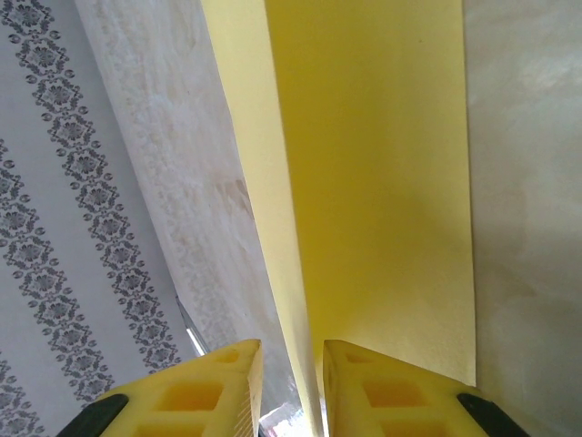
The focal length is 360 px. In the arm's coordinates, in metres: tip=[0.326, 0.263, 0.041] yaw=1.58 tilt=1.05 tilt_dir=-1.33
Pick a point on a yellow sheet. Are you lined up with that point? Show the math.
Yellow sheet: pixel (344, 91)
Spot straight below the gripper: (363, 319)
Error right in the picture ≈ -0.020 m
Error up in the picture ≈ 0.058 m
Picture right, in the arm's axes = (cos(yaw), sin(yaw)) = (cos(1.58), sin(1.58)) = (-0.009, 1.000)
Picture up, in the arm's axes = (-sin(yaw), cos(yaw)) = (-1.000, -0.009)
Move = error right × picture right + error up × picture up = -0.020 × (-0.009, 1.000) + 0.058 × (-1.000, -0.009) = (-0.058, -0.021) m
Goal = tip + move = (0.326, 0.263) + (-0.058, -0.021) = (0.268, 0.242) m
Length of the move = √((-0.058)² + (-0.021)²) = 0.062 m
Lined up (within 0.02 m)? 0.062 ≥ 0.02, so no
